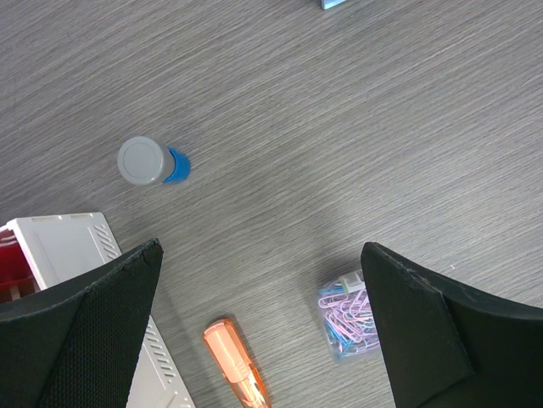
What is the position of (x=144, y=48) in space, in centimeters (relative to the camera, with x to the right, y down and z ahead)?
(-10.8, -13.3, 28.0)

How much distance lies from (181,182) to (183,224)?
0.117 ft

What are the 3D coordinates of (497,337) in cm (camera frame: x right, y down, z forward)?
(4.4, 2.6, 6.4)

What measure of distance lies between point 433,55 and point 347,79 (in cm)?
6.9

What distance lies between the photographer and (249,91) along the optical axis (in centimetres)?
27.3

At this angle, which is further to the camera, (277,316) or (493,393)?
(277,316)

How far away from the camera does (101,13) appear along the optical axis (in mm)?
282

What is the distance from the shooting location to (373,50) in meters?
0.26

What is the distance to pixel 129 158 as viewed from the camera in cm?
21.6

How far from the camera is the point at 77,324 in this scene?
0.269 ft

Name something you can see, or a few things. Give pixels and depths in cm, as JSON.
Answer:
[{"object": "orange marker", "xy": [233, 361], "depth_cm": 26.4}, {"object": "blue-capped bottle", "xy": [151, 161], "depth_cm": 21.5}]

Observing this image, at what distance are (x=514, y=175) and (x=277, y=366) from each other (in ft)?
0.79

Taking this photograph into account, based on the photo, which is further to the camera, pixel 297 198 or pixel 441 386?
pixel 297 198

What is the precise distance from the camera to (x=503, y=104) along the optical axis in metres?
0.26

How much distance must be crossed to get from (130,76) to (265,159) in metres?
0.14

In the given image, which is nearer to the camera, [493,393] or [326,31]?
[493,393]

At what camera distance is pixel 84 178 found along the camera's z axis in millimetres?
287

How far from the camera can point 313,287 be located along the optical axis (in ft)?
0.89
